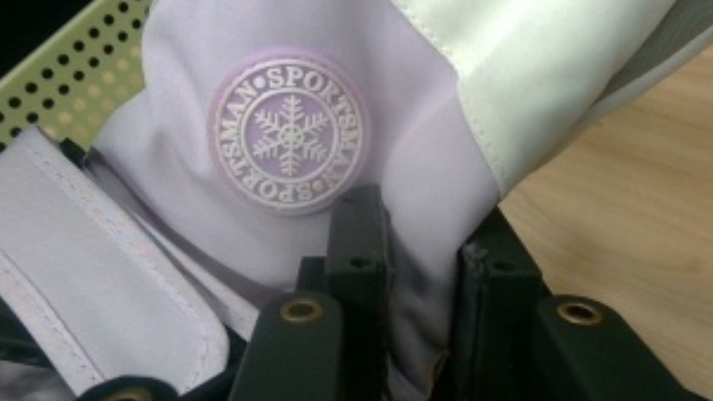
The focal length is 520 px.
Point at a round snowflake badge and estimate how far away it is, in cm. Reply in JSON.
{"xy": [287, 115], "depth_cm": 9.0}
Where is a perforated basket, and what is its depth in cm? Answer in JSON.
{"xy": [79, 77], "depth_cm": 38.7}
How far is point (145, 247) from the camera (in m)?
0.093
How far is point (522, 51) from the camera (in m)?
0.081
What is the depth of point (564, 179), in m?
0.276
